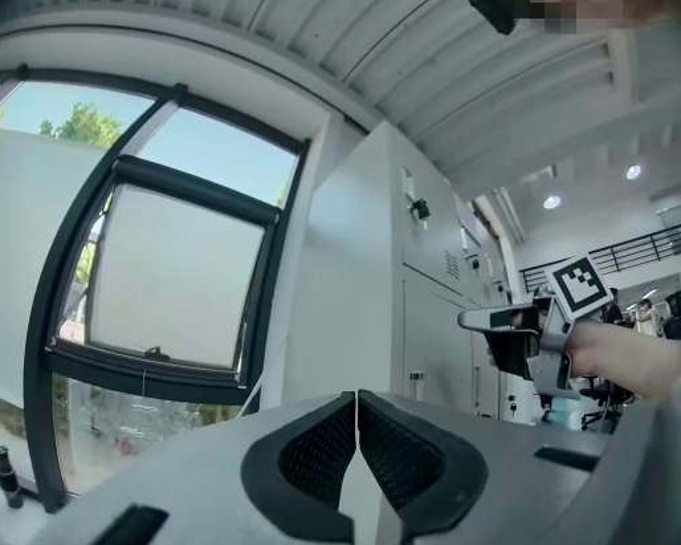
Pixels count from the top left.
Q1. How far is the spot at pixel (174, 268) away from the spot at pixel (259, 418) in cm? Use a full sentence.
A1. The estimated distance from the spot at pixel (259, 418) to the spot at pixel (174, 268) is 101.6 cm.

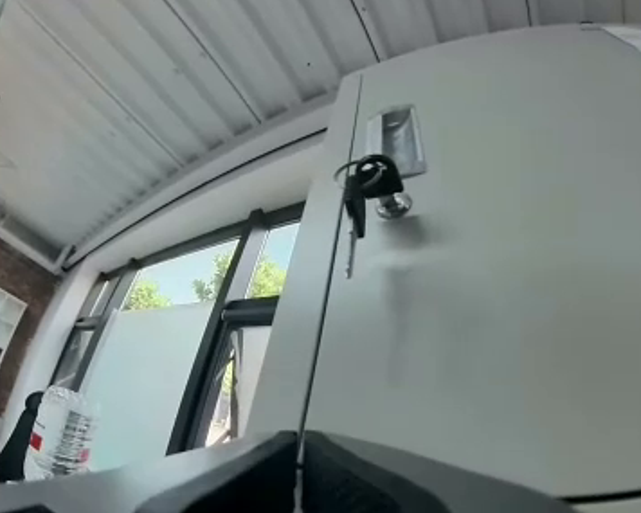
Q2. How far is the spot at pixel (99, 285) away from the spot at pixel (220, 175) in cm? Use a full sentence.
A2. The estimated distance from the spot at pixel (220, 175) to the spot at pixel (99, 285) is 258.8 cm.

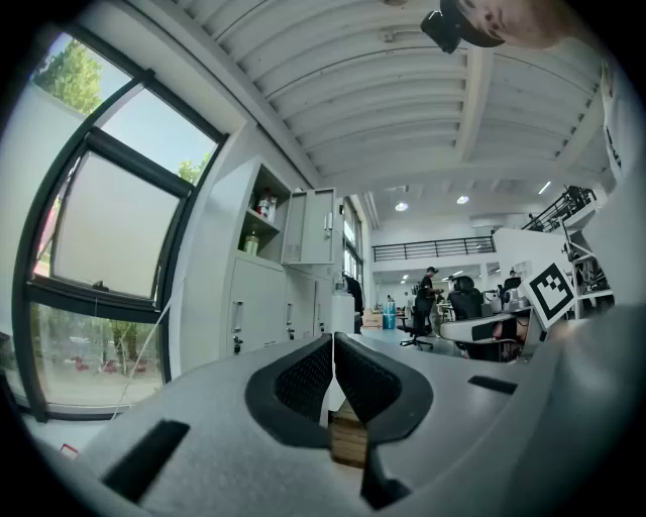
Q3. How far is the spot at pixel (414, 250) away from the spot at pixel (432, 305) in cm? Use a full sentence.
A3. The estimated distance from the spot at pixel (432, 305) to the spot at pixel (414, 250) is 402.3 cm.

